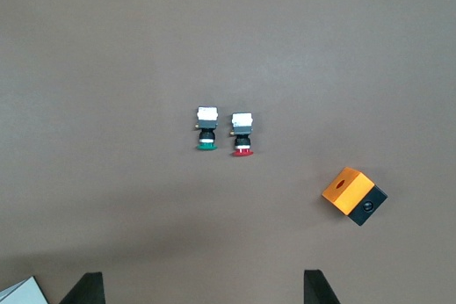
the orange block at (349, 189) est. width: 7.0 cm.
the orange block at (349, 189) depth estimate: 57.7 cm.
